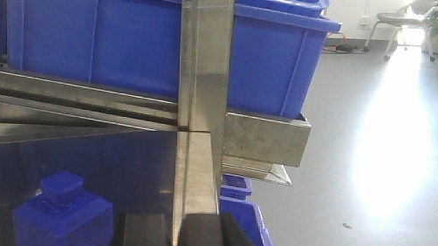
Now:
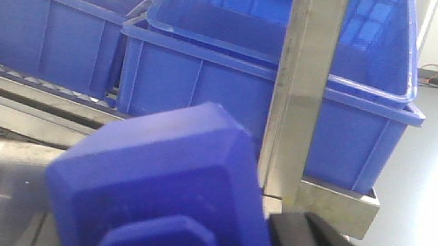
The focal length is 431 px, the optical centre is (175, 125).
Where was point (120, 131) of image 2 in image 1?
moved
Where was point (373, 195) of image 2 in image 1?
[303, 118]
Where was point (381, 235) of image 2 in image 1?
[316, 191]
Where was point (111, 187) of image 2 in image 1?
out of view
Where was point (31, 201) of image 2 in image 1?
out of view
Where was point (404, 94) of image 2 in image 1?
[317, 2]
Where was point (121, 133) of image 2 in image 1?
moved
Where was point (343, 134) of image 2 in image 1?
[263, 55]
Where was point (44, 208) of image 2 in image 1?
out of view
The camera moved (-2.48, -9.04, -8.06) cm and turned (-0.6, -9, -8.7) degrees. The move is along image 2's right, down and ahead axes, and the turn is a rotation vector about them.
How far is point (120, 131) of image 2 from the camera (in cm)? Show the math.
Same point in image 1: it moved, so can't triangulate
Depth: about 10.2 cm
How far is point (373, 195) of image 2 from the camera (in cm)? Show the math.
Same point in image 1: (303, 118)
Lens distortion: small
With the camera's turn undone = (303, 118) rotated by (0.6, 9, 8.7) degrees = (381, 139)
Parallax in y = 139 - 195 = -56 px
Pixels from centre = 139 - 125 = 14 px
Depth = (focal length * move down - pixels from centre * move ahead) / parallax = (431 * (-9.04) - 14 * (-8.06)) / (-56) = (-3896.24 - (-112.84)) / (-56) = -3783.4 / (-56) = 67.6 cm
